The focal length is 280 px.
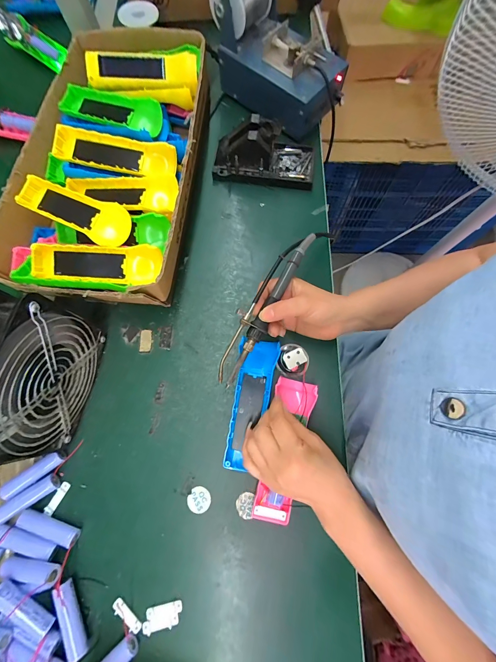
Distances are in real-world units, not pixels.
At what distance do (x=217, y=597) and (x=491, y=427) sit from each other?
0.33 m

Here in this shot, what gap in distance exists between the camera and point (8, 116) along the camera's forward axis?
44.3 cm

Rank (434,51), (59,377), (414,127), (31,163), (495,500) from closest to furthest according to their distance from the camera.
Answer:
(495,500) < (59,377) < (31,163) < (434,51) < (414,127)

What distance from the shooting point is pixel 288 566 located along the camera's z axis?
0.32 metres

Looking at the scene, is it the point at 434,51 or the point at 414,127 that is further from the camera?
the point at 414,127

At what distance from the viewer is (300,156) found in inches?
17.44

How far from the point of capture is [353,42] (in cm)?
69.4

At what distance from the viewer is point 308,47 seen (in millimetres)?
386

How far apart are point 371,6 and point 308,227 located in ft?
2.48

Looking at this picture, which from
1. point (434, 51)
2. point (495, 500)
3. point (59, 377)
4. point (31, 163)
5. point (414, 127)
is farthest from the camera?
point (414, 127)

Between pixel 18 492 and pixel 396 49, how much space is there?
3.725 feet

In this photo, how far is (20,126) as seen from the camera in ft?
1.46

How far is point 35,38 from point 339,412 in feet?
2.67

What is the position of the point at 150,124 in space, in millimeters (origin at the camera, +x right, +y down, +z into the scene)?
(-139, -297, 388)

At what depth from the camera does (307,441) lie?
0.28 meters

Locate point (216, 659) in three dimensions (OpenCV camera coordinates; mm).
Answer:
(-33, 342, 310)

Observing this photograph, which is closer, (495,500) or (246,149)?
(495,500)

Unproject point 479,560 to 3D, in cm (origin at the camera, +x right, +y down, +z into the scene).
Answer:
(13.4, 13.1, 16.5)

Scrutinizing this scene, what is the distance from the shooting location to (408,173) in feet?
2.54

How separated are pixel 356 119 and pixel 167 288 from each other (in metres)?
0.88

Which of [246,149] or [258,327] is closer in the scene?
[258,327]

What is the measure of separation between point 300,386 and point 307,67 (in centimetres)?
46.1

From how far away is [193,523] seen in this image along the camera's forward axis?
0.34 meters
